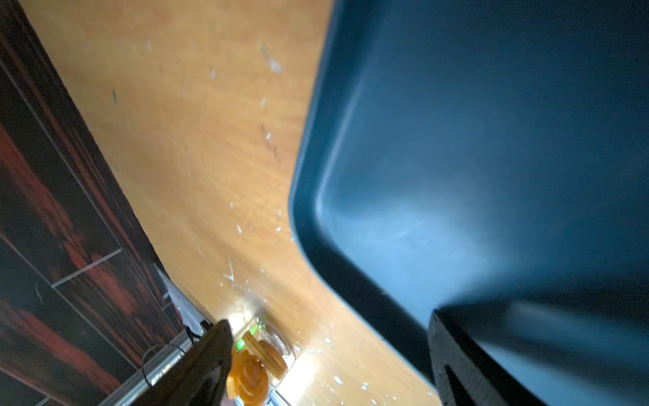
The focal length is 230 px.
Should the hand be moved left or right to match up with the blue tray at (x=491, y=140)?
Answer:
right
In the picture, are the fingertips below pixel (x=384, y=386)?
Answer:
no
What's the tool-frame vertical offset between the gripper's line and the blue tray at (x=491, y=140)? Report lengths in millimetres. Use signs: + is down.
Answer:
-75
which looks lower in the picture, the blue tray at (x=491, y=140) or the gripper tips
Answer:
the gripper tips
